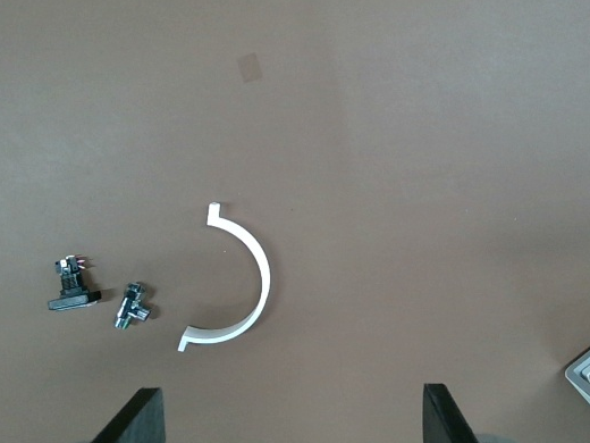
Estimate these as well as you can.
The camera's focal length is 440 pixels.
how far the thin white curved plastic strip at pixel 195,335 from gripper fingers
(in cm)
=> ~43 cm
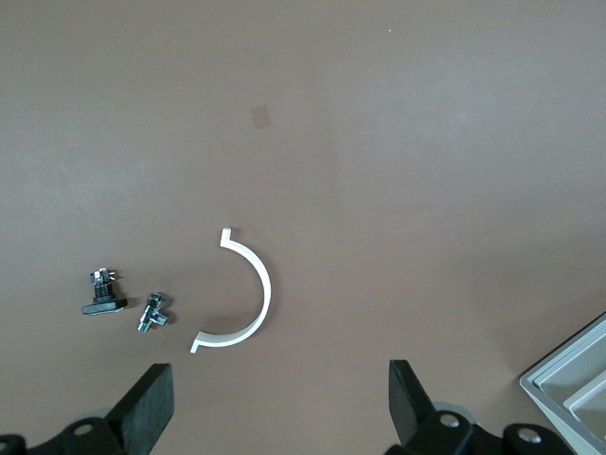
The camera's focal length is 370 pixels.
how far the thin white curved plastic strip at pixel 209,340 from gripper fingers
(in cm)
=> ~42 cm
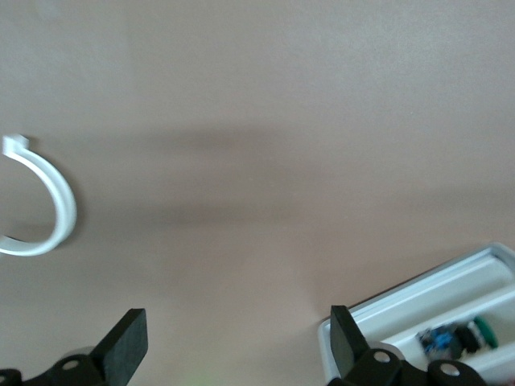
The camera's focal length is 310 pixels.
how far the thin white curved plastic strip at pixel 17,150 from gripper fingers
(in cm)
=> ~41 cm
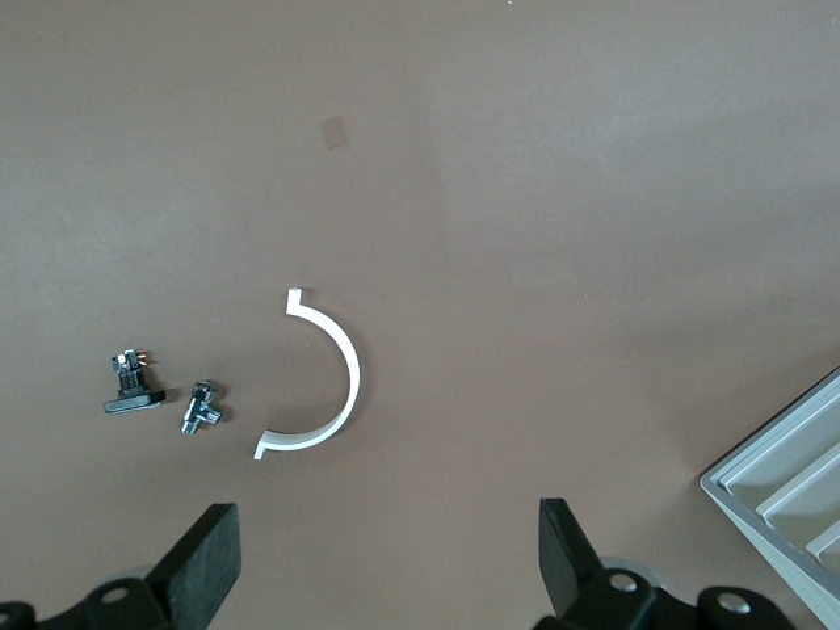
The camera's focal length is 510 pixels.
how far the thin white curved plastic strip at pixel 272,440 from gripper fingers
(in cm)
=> ~43 cm
